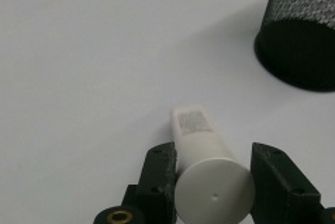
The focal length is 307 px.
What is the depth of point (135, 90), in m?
0.206
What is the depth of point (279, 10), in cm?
19.6
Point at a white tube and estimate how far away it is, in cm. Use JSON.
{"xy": [209, 179], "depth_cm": 9.5}
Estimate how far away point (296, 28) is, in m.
0.193
